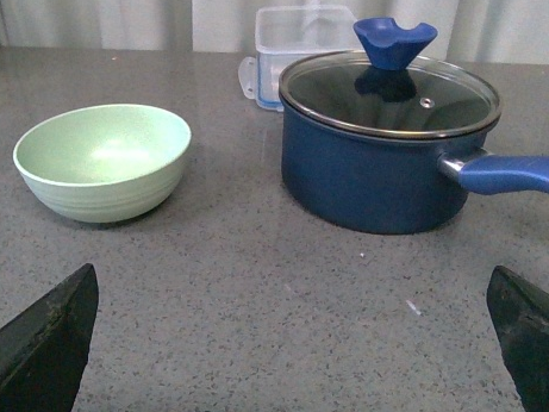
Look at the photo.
If the camera wanted to lean toward the green bowl near (x=103, y=164), which way would it lean, left or right?

left

Which direction, right or left, would you tug the green bowl near (x=103, y=164) to get it farther from the middle of the image?

left

